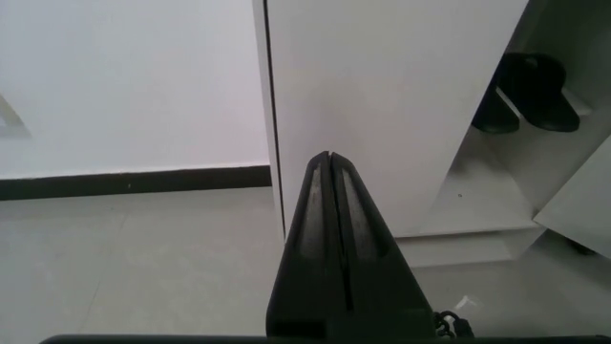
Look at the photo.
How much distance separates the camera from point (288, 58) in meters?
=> 0.292m
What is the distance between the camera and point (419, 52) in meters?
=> 0.302m
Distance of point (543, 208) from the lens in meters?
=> 0.528m
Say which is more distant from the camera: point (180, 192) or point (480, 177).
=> point (180, 192)
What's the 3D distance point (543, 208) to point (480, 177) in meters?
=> 0.127m
